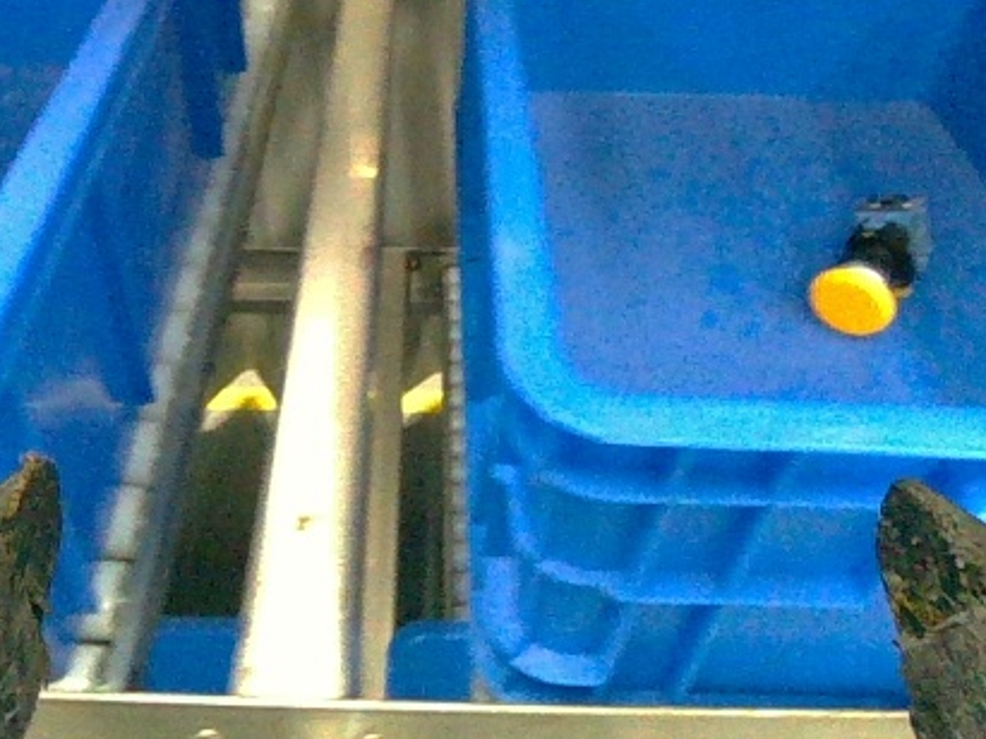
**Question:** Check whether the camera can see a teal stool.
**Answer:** nope

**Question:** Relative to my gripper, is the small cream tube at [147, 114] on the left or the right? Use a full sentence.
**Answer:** I'd need a view that shows the small cream tube, and this one doesn't.

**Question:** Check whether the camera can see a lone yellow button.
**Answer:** yep

